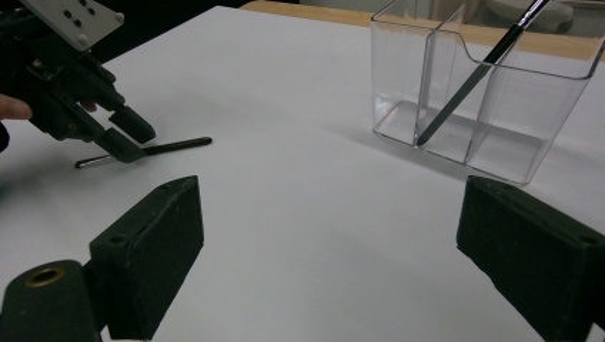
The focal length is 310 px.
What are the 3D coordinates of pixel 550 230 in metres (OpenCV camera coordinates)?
(0.054, 0.013, 0.067)

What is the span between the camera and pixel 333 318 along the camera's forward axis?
0.177 m

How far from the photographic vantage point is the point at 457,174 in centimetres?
23.5

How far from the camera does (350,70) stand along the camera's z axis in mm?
365

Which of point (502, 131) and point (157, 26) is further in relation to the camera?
point (157, 26)

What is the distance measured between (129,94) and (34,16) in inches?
8.52

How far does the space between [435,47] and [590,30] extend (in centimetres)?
9.1

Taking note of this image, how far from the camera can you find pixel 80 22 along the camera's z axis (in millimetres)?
226

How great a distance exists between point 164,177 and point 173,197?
0.228 meters

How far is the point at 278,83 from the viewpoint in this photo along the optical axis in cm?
37.1

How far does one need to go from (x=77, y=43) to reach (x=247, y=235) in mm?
187

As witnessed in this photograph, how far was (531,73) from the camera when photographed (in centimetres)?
16.5

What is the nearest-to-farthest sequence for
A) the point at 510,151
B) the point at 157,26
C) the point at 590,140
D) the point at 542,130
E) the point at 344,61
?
the point at 542,130
the point at 510,151
the point at 590,140
the point at 344,61
the point at 157,26

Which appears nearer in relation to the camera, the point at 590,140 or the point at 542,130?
the point at 542,130

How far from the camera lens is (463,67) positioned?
188 millimetres

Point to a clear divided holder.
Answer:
(500,136)

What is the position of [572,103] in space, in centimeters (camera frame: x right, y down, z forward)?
(14.6, -3.6, 16.6)

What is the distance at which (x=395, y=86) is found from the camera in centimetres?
23.3
